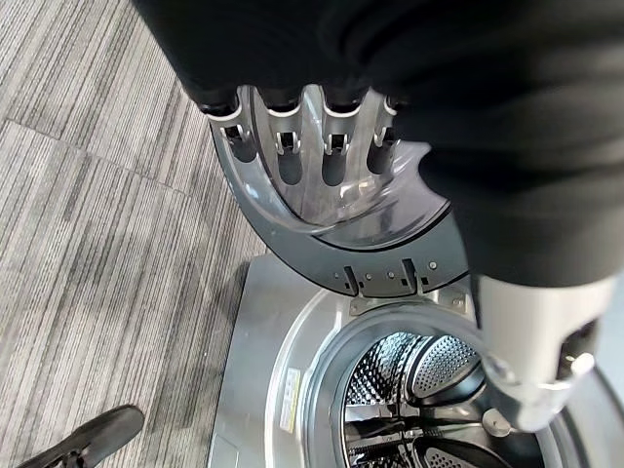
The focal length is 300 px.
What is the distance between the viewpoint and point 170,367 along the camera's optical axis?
55.6 cm

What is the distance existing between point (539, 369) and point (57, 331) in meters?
0.595

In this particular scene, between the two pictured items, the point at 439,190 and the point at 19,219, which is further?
the point at 19,219

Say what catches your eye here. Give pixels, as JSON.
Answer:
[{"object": "drum", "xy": [429, 389]}]

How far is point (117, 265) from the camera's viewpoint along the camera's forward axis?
1.701ft

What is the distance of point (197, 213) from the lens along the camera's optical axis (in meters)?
0.625

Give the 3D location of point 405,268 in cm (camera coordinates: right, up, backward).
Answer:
(10.3, -2.2, -37.1)

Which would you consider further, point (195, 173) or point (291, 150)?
point (195, 173)

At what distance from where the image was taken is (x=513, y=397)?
0.090 meters

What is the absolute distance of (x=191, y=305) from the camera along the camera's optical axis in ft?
1.950

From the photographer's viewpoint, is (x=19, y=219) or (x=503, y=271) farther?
(x=19, y=219)

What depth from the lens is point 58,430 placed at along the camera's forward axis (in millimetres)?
444

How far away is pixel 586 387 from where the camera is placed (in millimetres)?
269

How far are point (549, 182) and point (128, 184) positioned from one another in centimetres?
63.0

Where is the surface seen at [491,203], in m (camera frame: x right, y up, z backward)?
(0.033, 0.009, -0.059)

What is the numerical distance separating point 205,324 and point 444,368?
1.778 ft

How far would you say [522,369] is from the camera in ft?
0.266

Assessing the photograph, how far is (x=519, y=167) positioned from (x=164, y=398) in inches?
25.37
